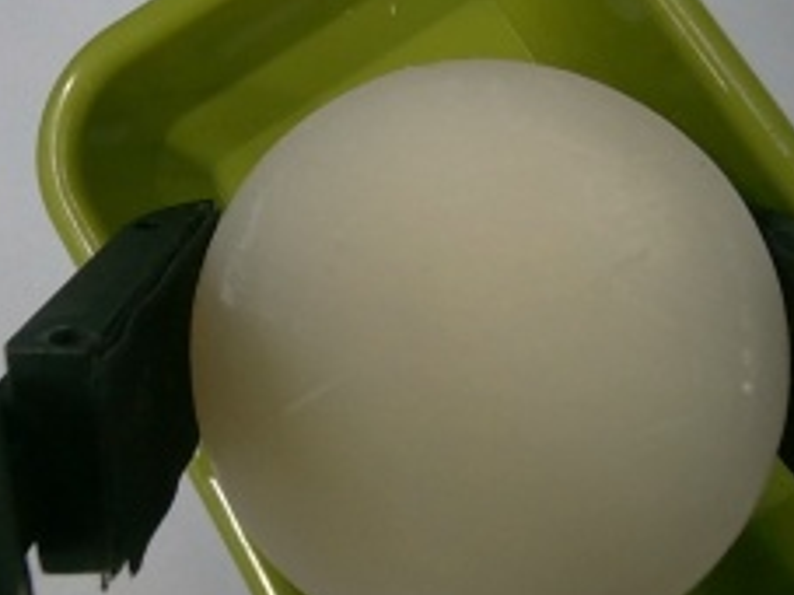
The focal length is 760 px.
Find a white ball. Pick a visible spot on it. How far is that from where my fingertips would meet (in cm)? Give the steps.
Where the fingertips would meet: at (457, 236), depth ≈ 11.2 cm
White ball: at (494, 372), depth ≈ 7.4 cm
Forward = object depth − fingertip depth = 7.4 − 11.2 = -3.8 cm
Right of the fingertips ≈ 0.1 cm
Down from the fingertips ≈ 1.1 cm
Total distance = √(forward² + right² + down²) = √((-3.8)² + 0.1² + 1.1²) = 4.0 cm
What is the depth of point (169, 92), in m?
0.121
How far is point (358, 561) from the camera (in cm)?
7.5
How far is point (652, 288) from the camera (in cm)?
7.4
